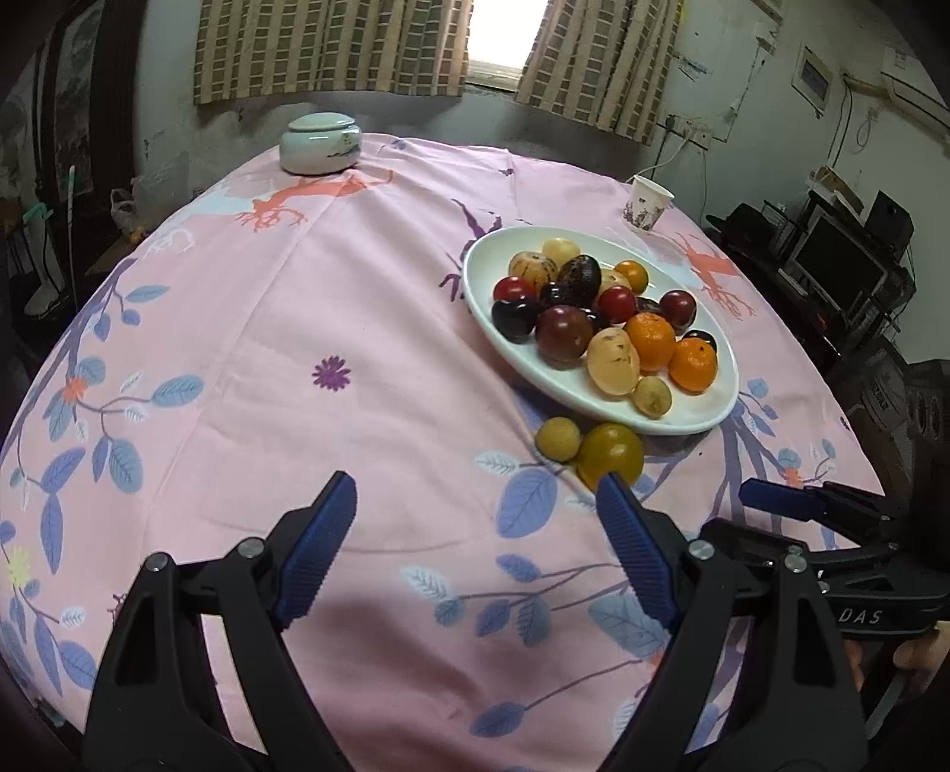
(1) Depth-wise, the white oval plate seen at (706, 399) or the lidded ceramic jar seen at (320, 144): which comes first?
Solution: white oval plate
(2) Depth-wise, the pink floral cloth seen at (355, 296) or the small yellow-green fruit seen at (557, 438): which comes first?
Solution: small yellow-green fruit
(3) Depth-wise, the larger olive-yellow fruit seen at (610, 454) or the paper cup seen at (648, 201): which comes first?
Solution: larger olive-yellow fruit
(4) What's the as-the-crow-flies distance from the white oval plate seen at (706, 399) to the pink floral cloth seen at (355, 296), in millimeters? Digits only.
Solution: 296
